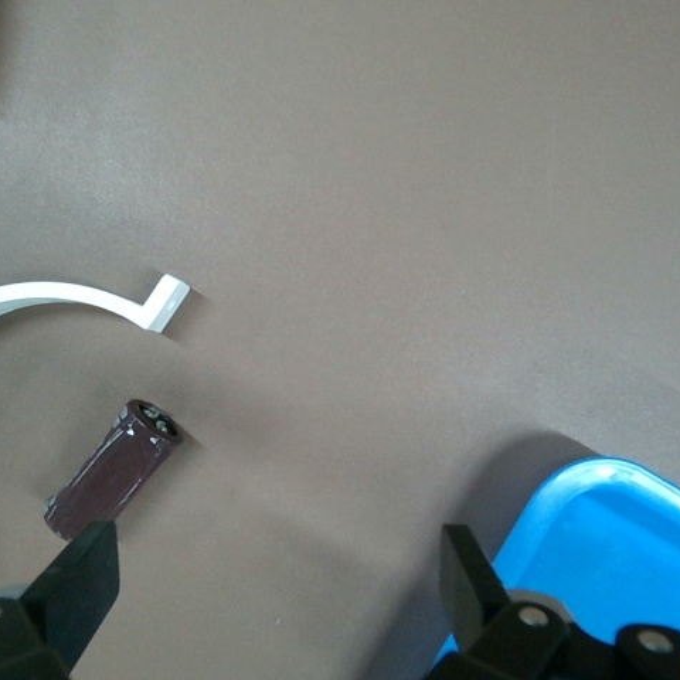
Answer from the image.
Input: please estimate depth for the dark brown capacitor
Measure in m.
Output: 0.226
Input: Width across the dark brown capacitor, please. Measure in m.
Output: 0.025
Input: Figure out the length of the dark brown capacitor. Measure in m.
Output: 0.065
